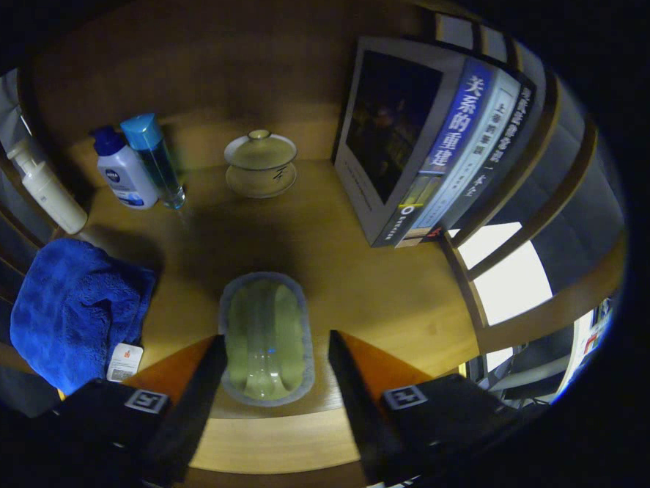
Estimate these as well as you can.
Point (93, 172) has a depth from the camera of 0.23 m.
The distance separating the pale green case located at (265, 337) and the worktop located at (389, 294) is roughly 0.15 m.
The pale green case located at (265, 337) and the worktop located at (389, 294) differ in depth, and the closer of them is the pale green case.
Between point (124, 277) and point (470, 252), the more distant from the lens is point (470, 252).
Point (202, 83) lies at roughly 0.19 m from the camera.
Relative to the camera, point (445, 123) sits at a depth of 0.14 m.
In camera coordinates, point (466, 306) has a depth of 0.25 m.
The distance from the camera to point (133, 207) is 0.24 m.
